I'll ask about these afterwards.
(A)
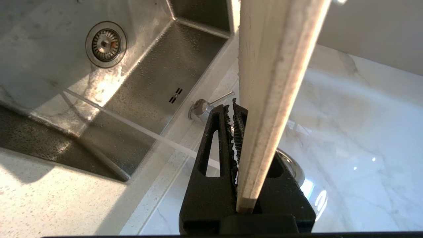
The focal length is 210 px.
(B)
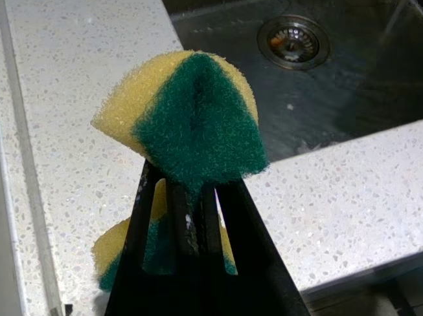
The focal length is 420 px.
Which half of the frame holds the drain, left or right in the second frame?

right

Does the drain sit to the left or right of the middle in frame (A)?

left

